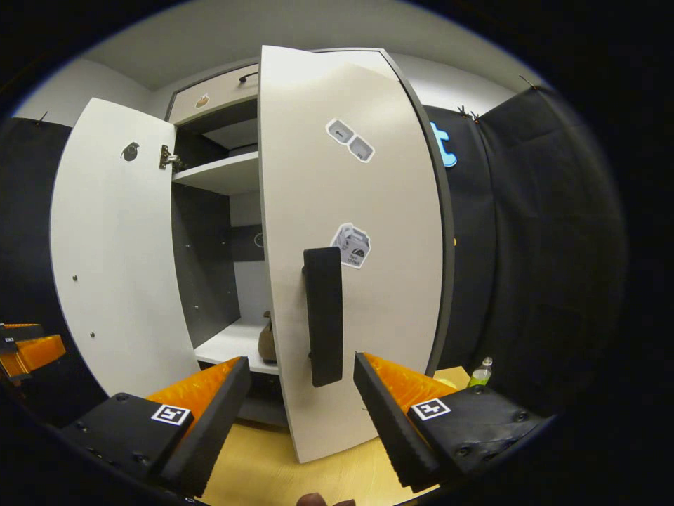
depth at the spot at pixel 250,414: 392 millimetres
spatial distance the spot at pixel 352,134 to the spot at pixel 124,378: 541 millimetres
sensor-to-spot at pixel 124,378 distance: 173 millimetres
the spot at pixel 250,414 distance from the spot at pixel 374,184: 621 millimetres
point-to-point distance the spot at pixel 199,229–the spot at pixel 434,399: 559 millimetres
